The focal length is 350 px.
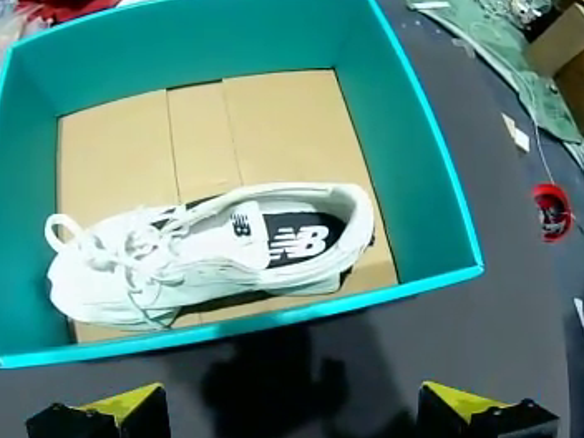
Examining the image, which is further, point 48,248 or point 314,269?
point 48,248

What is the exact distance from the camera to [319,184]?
269 mm

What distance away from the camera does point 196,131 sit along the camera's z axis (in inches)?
14.78

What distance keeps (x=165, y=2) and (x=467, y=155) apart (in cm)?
41.0

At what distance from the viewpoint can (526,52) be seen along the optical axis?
5.586ft

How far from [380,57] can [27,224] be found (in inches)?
14.46

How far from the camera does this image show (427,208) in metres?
0.290

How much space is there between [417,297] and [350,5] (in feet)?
1.076

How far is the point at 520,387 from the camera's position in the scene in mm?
355

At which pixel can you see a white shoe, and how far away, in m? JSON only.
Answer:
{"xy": [201, 249], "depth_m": 0.249}

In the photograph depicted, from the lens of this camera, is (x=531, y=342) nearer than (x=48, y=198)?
No

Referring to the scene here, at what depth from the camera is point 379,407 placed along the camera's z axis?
1.067 ft

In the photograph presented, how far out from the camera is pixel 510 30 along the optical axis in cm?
180.6

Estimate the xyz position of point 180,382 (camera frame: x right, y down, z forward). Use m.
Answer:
(-0.110, 0.157, 0.304)

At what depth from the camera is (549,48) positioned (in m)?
1.531

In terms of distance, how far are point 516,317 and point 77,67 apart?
60.2cm

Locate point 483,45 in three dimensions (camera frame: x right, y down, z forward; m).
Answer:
(1.108, -1.057, 1.671)

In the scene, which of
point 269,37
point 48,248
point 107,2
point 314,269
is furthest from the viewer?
point 107,2
